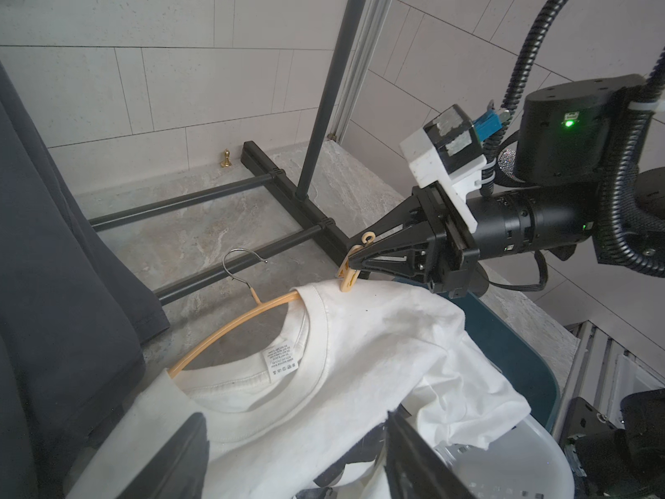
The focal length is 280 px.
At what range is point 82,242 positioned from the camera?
0.259 metres

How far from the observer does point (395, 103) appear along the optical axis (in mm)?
725

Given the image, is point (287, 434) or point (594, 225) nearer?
point (287, 434)

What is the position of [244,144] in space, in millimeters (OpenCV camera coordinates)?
(-196, -212, 596)

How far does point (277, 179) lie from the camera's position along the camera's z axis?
556 mm

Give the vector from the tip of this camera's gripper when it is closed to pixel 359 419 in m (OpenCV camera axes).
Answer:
(0.033, 0.075, 0.133)

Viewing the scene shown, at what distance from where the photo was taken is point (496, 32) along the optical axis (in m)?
0.571

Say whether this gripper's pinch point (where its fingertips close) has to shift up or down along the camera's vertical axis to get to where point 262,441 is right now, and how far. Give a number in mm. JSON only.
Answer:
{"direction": "down", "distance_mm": 80}

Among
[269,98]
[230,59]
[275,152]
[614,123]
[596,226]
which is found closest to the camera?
[614,123]

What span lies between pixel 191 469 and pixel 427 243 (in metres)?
0.251

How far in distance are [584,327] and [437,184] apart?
55.2cm

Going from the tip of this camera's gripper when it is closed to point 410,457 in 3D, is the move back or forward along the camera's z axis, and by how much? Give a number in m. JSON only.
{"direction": "back", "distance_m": 0.019}

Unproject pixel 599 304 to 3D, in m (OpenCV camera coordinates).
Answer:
(0.517, 0.102, 0.614)

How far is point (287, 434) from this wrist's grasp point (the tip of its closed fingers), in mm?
138

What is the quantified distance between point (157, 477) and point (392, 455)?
0.065 m

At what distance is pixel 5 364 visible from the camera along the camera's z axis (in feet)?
0.604

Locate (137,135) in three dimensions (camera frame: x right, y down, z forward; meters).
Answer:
(-0.338, -0.185, 0.451)

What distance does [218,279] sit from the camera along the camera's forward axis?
0.384 m

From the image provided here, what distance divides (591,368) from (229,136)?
2.622ft

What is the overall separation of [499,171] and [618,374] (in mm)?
534

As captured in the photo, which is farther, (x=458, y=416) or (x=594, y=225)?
(x=458, y=416)

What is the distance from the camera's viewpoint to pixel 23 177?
0.190 metres

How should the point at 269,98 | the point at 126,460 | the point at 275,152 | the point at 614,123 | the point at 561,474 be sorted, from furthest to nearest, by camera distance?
the point at 275,152 > the point at 269,98 > the point at 561,474 > the point at 614,123 > the point at 126,460

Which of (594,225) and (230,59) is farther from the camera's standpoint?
(230,59)

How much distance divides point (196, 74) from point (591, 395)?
828 mm

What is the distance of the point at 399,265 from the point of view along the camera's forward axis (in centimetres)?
30.3

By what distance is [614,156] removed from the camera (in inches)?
8.91
